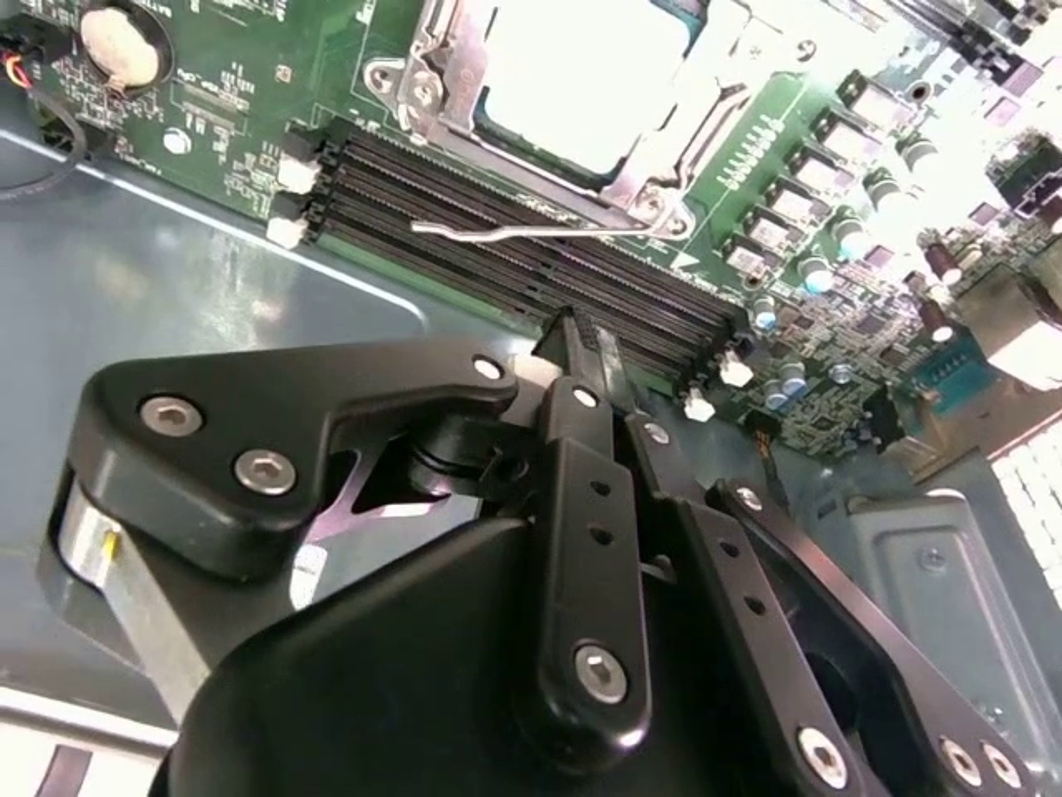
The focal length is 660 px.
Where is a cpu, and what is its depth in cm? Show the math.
Position in the image: (589, 75)
Opposite edges: (490, 35), (667, 104)
Size in pixels = sqrt((667 - 490)**2 + (104 - 35)**2) = 190 px
Actual size ~ 4.8 cm
Distance = focal length * actual size / size in pixels = 660 * 4.8 / 190 = 16.7 cm
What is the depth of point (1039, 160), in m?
0.17
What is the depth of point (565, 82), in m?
0.17
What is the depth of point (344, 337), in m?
0.21
